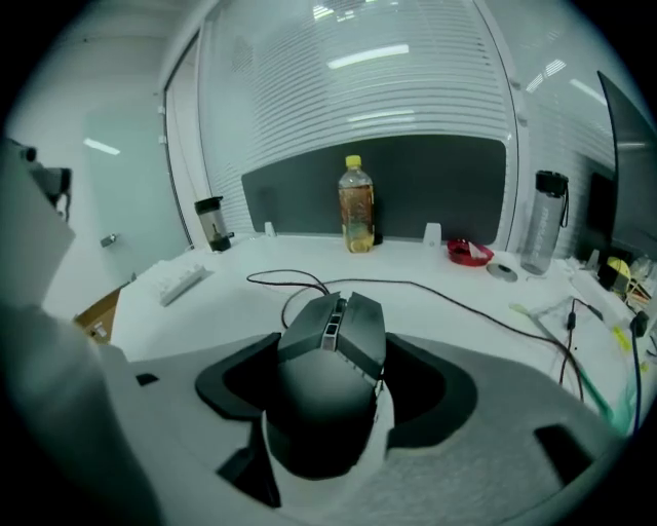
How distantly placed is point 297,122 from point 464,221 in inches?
21.10

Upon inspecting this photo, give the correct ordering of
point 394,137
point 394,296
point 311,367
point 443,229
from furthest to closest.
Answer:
1. point 443,229
2. point 394,137
3. point 394,296
4. point 311,367

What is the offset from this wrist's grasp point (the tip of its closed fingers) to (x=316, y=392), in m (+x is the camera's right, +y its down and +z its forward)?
(-0.001, 0.023, -0.035)

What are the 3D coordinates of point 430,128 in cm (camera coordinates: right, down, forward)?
(23.0, -29.8, 25.4)

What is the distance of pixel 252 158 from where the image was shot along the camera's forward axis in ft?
1.665

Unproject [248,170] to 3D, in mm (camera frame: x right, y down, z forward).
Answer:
(-331, -362, 539)

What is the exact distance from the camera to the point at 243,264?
15.02 inches

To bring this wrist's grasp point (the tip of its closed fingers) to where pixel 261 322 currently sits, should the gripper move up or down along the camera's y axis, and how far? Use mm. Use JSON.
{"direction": "down", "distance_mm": 38}

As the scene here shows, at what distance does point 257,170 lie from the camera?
474mm

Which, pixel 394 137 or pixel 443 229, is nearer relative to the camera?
pixel 394 137

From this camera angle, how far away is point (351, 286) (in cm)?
25.5

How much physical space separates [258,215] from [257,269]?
0.318 meters

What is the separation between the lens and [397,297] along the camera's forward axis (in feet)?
0.710

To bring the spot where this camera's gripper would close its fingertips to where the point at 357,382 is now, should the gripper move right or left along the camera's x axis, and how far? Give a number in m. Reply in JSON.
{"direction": "right", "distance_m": 0.023}

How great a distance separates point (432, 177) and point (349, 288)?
0.988 feet

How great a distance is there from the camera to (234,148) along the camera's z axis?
520mm

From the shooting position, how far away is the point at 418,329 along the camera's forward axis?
0.163 m

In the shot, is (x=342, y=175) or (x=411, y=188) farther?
(x=342, y=175)

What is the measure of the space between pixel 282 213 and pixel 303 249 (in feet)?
0.605

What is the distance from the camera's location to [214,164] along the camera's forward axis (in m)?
0.617

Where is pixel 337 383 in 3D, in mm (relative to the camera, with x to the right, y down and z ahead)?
(4, 72, 74)

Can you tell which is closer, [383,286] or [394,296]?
[394,296]

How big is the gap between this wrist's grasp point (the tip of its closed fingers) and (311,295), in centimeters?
14.2

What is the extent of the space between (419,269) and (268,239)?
1.613 feet

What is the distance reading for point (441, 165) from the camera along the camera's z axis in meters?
0.262

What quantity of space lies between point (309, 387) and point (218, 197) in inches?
23.86

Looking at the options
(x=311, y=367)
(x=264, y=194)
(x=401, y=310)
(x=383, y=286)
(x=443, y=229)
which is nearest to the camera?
(x=311, y=367)
